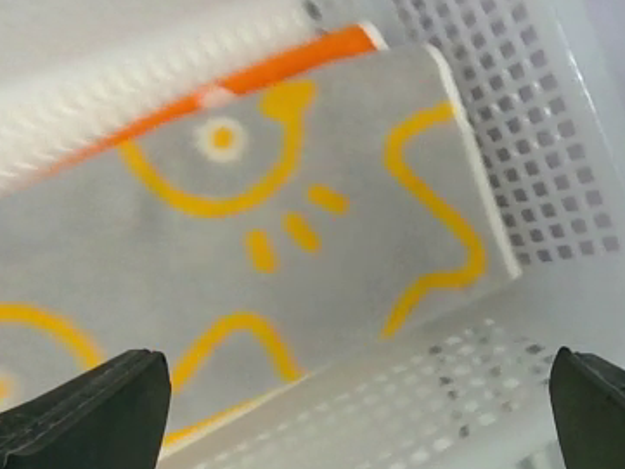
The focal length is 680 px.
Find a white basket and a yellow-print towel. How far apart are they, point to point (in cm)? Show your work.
White basket: at (7, 12), depth ≈ 28.5 cm
Yellow-print towel: at (281, 229), depth ≈ 30.0 cm
Gap in the image plane ≈ 14.6 cm
Depth gap = 30.0 − 28.5 = 1.5 cm
Distance = √(gap in the image plane² + depth gap²) = √(14.6² + 1.5²) = 14.7 cm
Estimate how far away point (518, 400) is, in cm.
27.5
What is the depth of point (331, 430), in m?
0.302
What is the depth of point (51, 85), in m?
0.309
